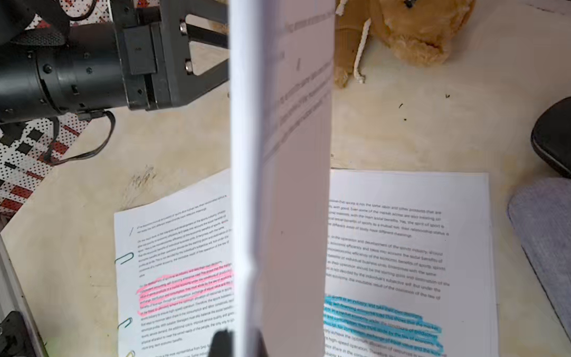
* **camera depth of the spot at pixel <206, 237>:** 455 mm
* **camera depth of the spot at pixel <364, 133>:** 441 mm
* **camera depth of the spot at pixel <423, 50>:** 401 mm
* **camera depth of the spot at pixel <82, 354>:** 448 mm
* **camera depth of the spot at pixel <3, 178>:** 588 mm
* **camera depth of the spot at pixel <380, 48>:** 474 mm
